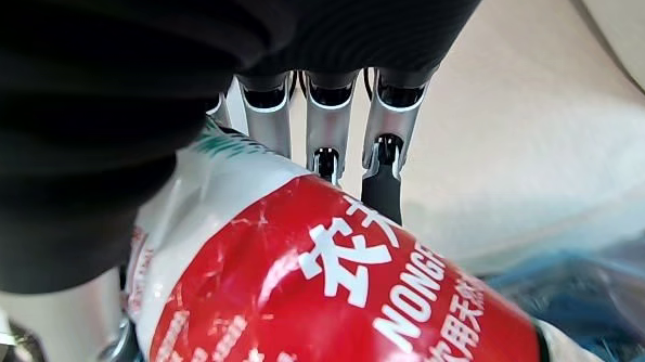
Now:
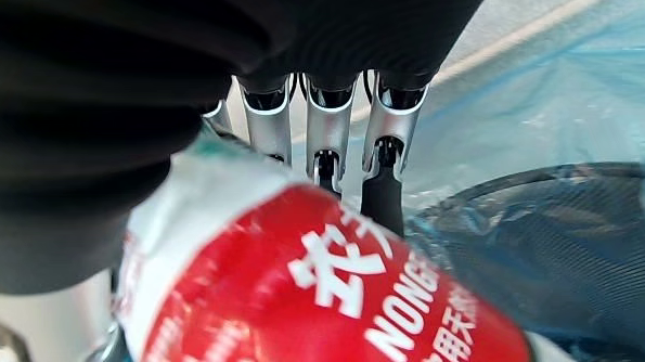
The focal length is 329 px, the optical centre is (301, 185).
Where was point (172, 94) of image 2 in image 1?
on the gripper
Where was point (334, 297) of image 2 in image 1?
moved
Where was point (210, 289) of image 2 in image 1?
moved
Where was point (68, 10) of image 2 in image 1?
on the gripper
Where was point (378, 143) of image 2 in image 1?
on the gripper
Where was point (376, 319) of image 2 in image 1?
moved
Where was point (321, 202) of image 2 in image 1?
on the gripper
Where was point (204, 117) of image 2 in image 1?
on the gripper
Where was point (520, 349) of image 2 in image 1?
on the gripper
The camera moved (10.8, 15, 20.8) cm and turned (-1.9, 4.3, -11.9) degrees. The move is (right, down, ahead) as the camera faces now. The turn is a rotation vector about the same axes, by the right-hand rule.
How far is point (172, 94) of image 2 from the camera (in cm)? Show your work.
In image 1: it moves with the camera, so can't triangulate
Depth ≈ 5.2 cm
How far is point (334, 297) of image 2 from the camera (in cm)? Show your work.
In image 1: it moved, so can't triangulate
Depth ≈ 7.1 cm
